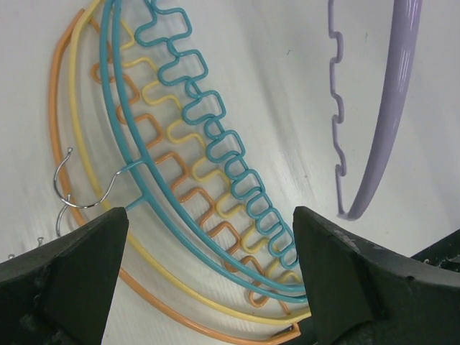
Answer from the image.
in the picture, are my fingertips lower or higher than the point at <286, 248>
Higher.
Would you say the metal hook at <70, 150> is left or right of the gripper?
Left.
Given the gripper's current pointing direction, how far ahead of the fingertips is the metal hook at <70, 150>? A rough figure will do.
Approx. 12 cm.
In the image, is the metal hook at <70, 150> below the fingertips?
No.
